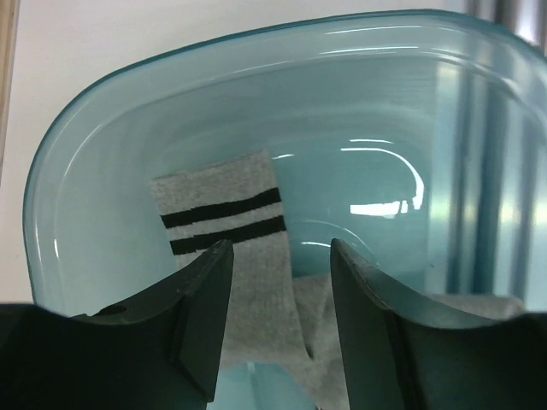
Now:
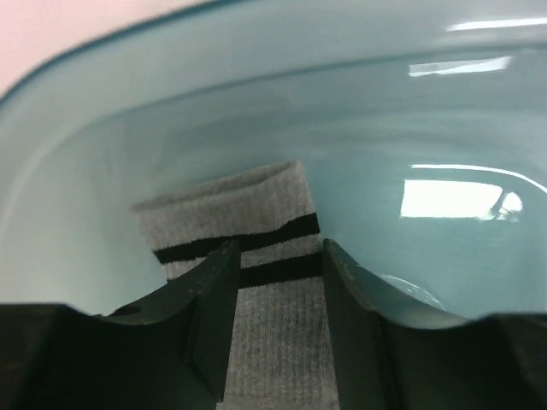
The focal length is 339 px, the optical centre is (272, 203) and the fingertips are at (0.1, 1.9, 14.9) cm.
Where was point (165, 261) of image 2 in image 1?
[170, 226]
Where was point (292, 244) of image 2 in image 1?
[262, 210]
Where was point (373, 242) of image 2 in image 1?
[316, 200]
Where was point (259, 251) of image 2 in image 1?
[238, 216]
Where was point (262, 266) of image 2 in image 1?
[241, 227]
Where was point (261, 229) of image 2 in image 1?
[240, 197]
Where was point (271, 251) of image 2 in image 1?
[247, 216]
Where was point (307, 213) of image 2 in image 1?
[271, 187]
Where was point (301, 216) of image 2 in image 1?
[268, 189]
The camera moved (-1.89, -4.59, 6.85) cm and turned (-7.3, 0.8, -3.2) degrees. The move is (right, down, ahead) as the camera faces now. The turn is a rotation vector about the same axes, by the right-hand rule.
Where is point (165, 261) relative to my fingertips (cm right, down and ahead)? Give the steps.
Same point in image 1: (170, 226)
Lens distortion: small
Without the rotation = (170, 226) rotated by (7.3, -0.8, 3.2) degrees = (165, 177)
Parallax in y = 177 - 261 = -84 px
Pixels from centre = 177 - 203 = -26 px
Depth = (focal length × move down - pixels from centre × move ahead) / parallax = (339 × (-4.59) - (-26) × 6.85) / (-84) = (-1556.01 - (-178.1)) / (-84) = -1377.91 / (-84) = 16.4 cm
Right of the camera = (x - centre x) × depth / focal length = (165 - 272) × 16.4 / 339 = -5.2 cm
Down from the camera = (y - centre y) × depth / focal length = (261 - 203) × 16.4 / 339 = 2.8 cm
Offset = (right, down, depth) - fingertips = (-5.2, 2.8, 16.4) - (0.1, 1.9, 14.9) = (-5.3, 0.9, 1.5) cm
Would closing now pinch that exact spot? no
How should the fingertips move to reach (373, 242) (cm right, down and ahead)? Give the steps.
Same point in image 1: (316, 200)
Lens distortion: small
Without the rotation = (316, 200) rotated by (7.3, -0.8, 3.2) degrees = (313, 159)
Parallax in y = 159 - 242 = -83 px
Pixels from centre = 159 - 203 = -44 px
Depth = (focal length × move down - pixels from centre × move ahead) / parallax = (339 × (-4.59) - (-44) × 6.85) / (-83) = (-1556.01 - (-301.4)) / (-83) = -1254.61 / (-83) = 15.1 cm
Right of the camera = (x - centre x) × depth / focal length = (373 - 272) × 15.1 / 339 = 4.5 cm
Down from the camera = (y - centre y) × depth / focal length = (242 - 203) × 15.1 / 339 = 1.7 cm
Offset = (right, down, depth) - fingertips = (4.5, 1.7, 15.1) - (0.1, 1.9, 14.9) = (4.4, -0.2, 0.2) cm
Would closing now pinch that exact spot? maybe
